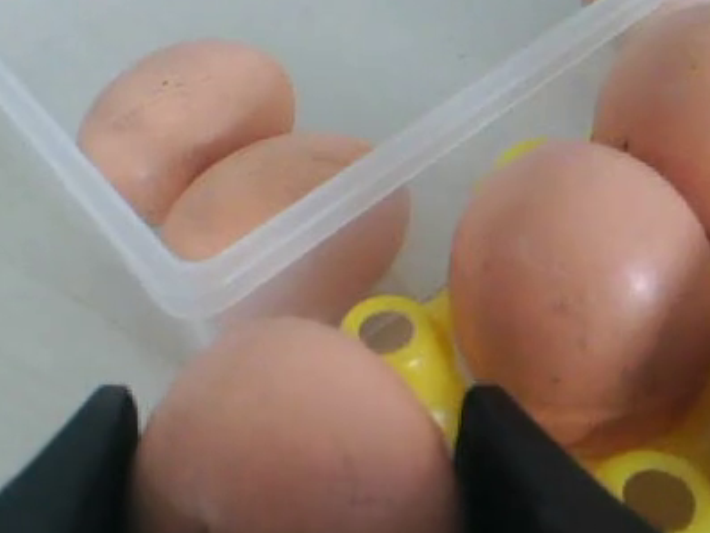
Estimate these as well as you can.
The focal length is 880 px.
(1) How far does the spot at pixel [27, 120] lie from the point of view of this shot? I need it in centimeters.
Solution: 17.5 centimetres.
(2) What's farther from the viewpoint: the spot at pixel [433, 519] or the spot at pixel [118, 346]?
Solution: The spot at pixel [118, 346].
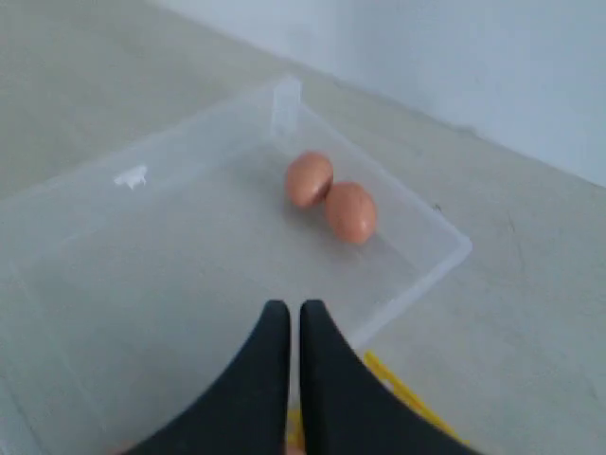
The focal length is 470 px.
(3) How far does the spot at pixel [278, 313] lie from the point of view of this shot? I need it in centimeters.
Solution: 10.6 centimetres.
(4) What's farther from the viewpoint: the spot at pixel [404, 90] or the spot at pixel [597, 25]?
Solution: The spot at pixel [404, 90].
